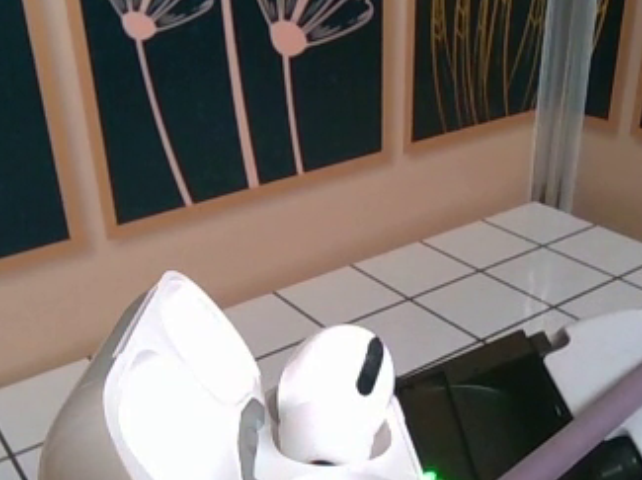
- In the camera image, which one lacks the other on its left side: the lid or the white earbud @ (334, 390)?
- The lid
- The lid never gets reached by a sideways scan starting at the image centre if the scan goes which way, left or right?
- Right
